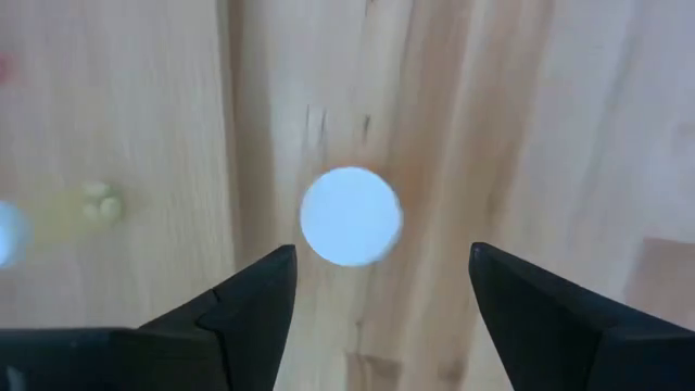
Prompt: Tell me the width of the bottle at pixel <350, 215> in the real world. Give it in metres.
Response: Best guess: 0.047 m.

